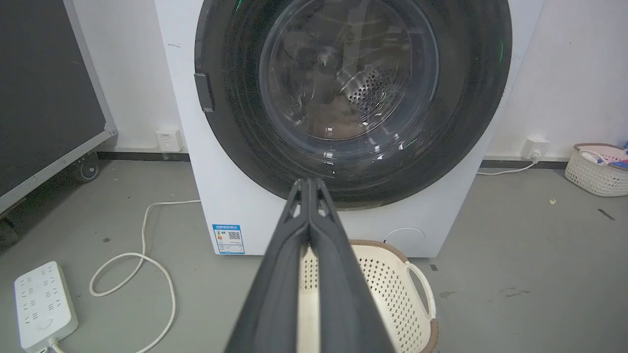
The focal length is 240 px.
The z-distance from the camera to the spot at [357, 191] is 46.9 centimetres.
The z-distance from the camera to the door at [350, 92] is 45.6 centimetres.
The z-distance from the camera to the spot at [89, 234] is 73.5 centimetres.
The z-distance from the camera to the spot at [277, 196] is 54.0 centimetres.
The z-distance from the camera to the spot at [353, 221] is 57.8 centimetres.
